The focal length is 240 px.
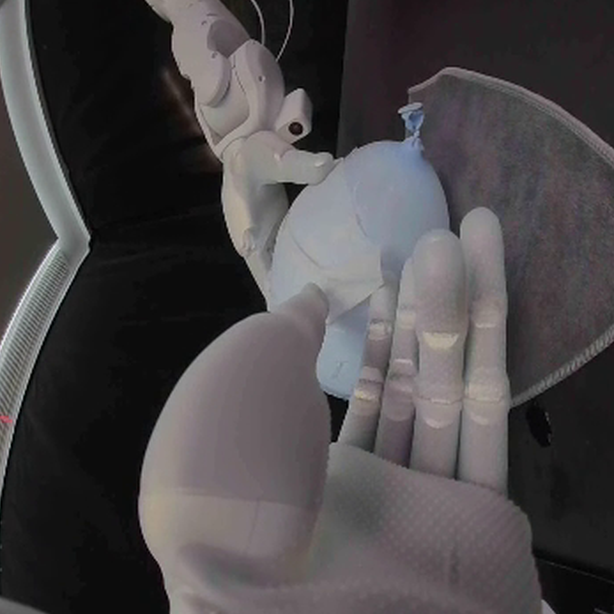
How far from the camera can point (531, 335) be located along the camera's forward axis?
107 mm

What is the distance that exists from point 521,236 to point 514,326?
48 millimetres

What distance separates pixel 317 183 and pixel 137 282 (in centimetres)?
118.5

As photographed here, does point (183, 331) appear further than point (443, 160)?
Yes

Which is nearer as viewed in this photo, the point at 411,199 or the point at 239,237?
the point at 411,199

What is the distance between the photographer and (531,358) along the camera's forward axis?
106 mm

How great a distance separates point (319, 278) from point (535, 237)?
14.1 cm

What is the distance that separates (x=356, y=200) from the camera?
147 mm

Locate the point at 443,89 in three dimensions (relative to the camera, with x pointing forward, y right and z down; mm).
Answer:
(176, 126, -173)

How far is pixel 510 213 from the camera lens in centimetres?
12.2

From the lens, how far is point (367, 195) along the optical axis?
14.5 centimetres

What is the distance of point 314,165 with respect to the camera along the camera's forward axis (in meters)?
0.176

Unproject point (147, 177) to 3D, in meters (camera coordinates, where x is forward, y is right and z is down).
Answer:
(1.082, -0.853, -0.565)

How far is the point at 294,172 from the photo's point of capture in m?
0.198

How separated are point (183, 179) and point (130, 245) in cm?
42.6

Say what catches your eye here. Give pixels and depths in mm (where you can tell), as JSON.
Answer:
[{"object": "balloon", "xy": [361, 229], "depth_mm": 142}, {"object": "towel", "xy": [588, 248]}]

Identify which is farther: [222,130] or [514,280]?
[222,130]

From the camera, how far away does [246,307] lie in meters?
0.919
